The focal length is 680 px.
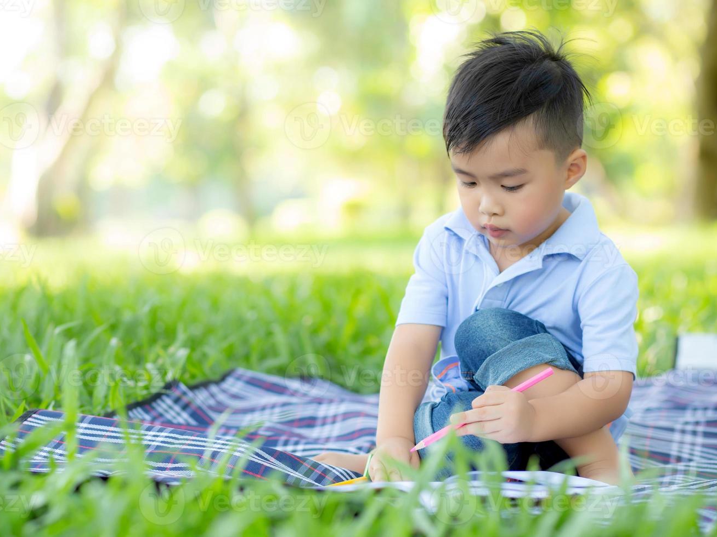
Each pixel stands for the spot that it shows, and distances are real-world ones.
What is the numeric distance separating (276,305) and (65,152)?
497 centimetres

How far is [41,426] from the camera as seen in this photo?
1.10 m

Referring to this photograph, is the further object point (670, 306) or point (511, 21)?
point (511, 21)

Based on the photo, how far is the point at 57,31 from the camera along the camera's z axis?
713cm

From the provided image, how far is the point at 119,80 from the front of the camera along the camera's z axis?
15.4 metres

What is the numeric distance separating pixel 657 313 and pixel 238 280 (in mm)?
1944

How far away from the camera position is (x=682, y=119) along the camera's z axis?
9036 millimetres

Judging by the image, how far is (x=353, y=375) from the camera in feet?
7.14

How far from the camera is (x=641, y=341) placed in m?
2.42

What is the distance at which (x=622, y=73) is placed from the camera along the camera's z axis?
35.5ft

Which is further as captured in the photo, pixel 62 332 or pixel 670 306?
pixel 670 306

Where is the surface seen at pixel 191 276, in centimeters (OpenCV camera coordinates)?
(-88, 4, 358)

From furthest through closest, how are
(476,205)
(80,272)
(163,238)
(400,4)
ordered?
(400,4) > (163,238) > (80,272) > (476,205)

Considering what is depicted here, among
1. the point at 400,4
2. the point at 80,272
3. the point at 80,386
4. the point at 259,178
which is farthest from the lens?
the point at 259,178

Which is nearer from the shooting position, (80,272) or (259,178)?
(80,272)

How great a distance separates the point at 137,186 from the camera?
32.0 m

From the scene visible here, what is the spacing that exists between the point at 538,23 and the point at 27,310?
21.5 feet

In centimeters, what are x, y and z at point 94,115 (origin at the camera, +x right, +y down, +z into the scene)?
(-272, -157, 693)

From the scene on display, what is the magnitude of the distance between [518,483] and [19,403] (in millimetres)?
1137

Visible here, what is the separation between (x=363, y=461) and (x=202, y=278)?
2322 mm

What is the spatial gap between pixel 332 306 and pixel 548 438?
1602 millimetres

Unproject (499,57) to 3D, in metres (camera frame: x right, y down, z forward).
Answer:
(0.28, -0.42, 1.37)

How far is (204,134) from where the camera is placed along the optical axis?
1559 centimetres
